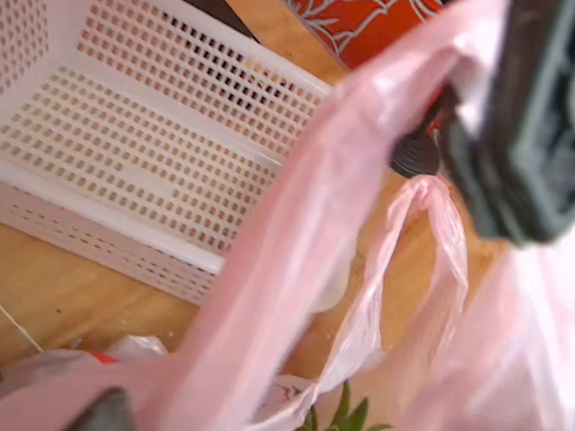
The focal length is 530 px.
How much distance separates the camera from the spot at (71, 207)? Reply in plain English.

The camera is separated from the spot at (71, 207) by 36.7 cm.

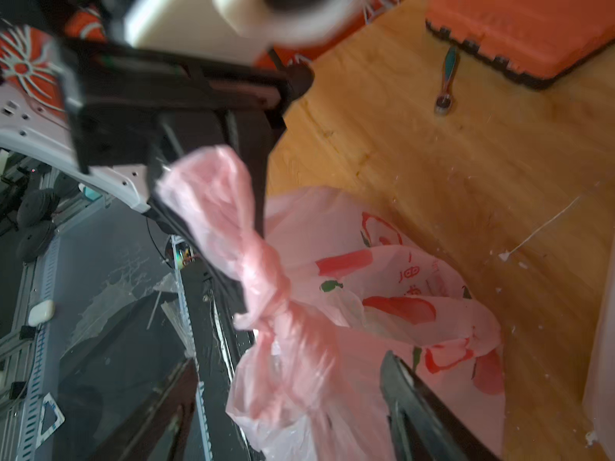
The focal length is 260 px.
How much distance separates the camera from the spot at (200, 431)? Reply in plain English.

The camera is separated from the spot at (200, 431) by 37.4 cm.

